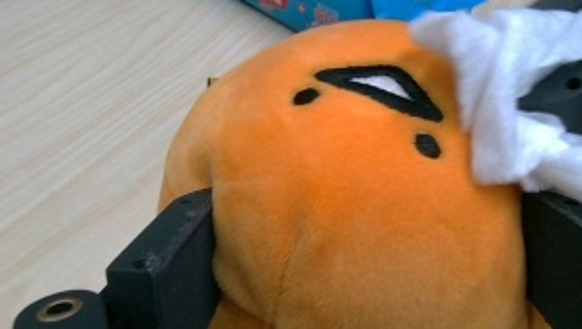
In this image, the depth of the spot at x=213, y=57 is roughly 29.5 cm.
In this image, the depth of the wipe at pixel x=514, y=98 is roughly 8.0 cm.
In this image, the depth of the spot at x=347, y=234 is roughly 7.0 cm.
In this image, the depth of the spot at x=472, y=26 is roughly 8.1 cm.
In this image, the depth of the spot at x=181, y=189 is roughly 9.7 cm.
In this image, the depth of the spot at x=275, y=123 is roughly 8.3 cm.
